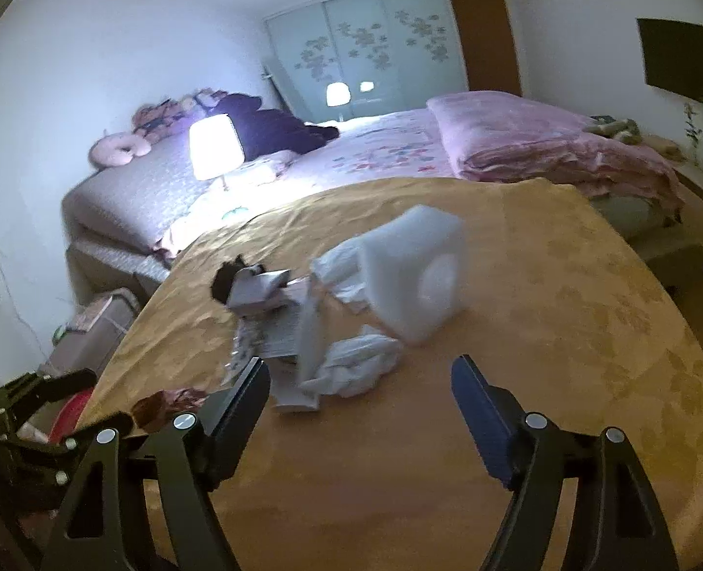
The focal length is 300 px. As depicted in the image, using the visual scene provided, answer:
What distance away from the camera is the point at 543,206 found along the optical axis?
1.017 feet

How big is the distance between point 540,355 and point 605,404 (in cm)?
6.1

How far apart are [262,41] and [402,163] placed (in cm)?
319.1

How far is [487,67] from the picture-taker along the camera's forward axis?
2638mm

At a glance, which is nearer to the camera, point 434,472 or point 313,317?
point 434,472

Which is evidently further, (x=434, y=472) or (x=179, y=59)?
(x=179, y=59)

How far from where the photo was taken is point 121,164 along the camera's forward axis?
0.986 meters

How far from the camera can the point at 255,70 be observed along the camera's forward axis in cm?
246.4

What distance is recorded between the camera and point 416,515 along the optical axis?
119 millimetres

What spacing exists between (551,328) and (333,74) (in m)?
3.777

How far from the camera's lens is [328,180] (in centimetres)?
99.3

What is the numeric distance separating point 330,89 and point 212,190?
5.062 ft

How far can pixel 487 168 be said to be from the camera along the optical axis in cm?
66.2

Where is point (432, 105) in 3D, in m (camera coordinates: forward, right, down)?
(1.649, 0.516, -1.166)

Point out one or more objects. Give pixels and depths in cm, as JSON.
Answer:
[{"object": "white foam block", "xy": [418, 278], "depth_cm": 17.1}, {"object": "lit lamp", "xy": [215, 146], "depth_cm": 79.9}, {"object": "bed", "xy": [388, 151], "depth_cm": 112.6}]

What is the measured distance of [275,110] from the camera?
1.500 meters

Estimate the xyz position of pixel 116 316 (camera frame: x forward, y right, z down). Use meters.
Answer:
(0.828, -0.839, 0.110)

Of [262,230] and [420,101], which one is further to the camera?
[420,101]
